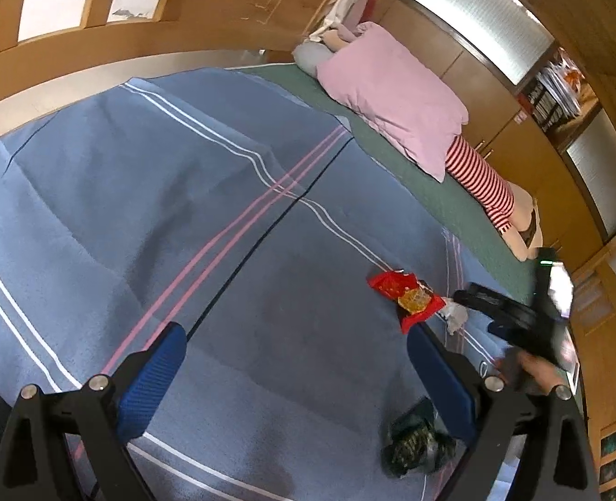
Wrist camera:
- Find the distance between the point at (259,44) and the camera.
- 60.4 centimeters.
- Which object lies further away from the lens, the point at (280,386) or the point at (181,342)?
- The point at (280,386).
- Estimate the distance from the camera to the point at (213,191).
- 28.0 centimeters.
